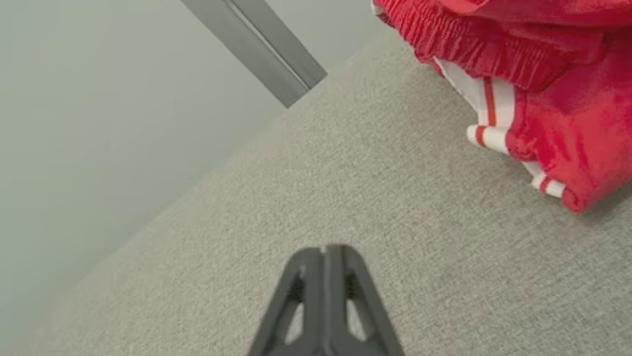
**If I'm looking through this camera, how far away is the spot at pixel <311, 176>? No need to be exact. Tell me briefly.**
Estimated at 0.33 m.

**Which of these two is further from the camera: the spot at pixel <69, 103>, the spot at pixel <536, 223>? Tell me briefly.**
It's the spot at pixel <69, 103>.

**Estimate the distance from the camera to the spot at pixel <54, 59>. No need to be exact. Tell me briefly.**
Maybe 0.57 m.

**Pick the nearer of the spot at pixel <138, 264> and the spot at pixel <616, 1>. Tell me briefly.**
The spot at pixel <616, 1> is nearer.

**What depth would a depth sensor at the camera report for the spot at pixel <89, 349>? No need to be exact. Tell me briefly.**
The camera is 0.38 m from the spot at pixel <89, 349>.

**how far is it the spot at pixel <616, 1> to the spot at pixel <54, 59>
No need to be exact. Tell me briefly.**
Just about 0.52 m.

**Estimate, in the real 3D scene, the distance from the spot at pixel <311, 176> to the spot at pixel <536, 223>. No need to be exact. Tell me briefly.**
They're about 0.14 m apart.

